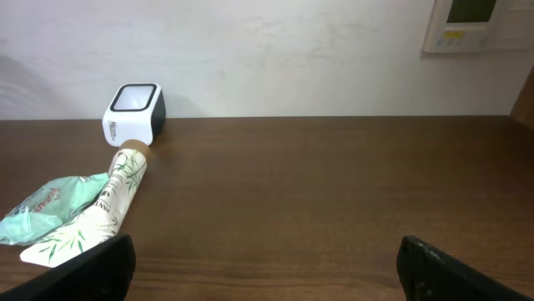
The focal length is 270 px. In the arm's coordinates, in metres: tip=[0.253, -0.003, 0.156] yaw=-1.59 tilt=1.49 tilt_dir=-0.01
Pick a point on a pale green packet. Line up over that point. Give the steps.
Pale green packet: pixel (56, 203)
Spot straight below the gripper: below the image
Offset right in the image ≈ -0.248 m
Offset up in the image ≈ 0.174 m
Image right, in the arm's axes = (cos(yaw), sin(yaw)) = (cos(-1.59), sin(-1.59)) = (-0.019, -1.000)
Image up, in the arm's axes = (-sin(yaw), cos(yaw)) = (1.000, -0.019)
Move = offset right × image right + offset up × image up = -0.248 × (-0.019, -1.000) + 0.174 × (1.000, -0.019) = (0.179, 0.245) m
Target = tip + move = (0.253, -0.003) + (0.179, 0.245) = (0.432, 0.242) m
Distance to move = √(0.179² + 0.245²) = 0.303 m
Already lined up (within 0.02 m)? 0.303 ≥ 0.02, so no
